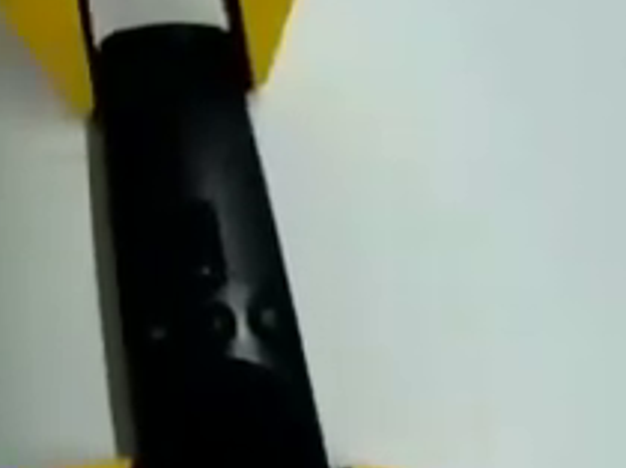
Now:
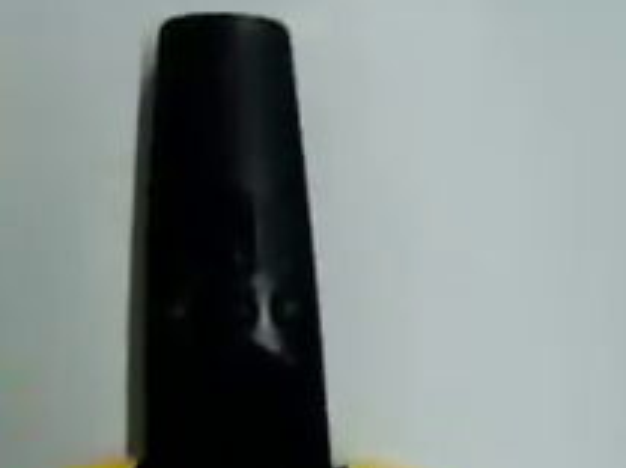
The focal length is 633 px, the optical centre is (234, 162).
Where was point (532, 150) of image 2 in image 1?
[601, 111]
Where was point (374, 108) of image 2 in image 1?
[469, 90]
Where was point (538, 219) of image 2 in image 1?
[621, 170]
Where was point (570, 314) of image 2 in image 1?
out of view
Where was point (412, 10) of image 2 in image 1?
out of view
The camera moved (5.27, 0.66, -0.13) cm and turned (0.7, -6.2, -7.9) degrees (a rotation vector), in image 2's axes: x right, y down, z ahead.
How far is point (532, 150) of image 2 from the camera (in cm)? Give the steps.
Match in image 1: (601, 111)
Lens distortion: too large to triangulate
Estimated depth ≈ 16.6 cm
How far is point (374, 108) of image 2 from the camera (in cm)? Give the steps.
Match in image 1: (469, 90)
Lens distortion: too large to triangulate
Estimated depth ≈ 17.2 cm
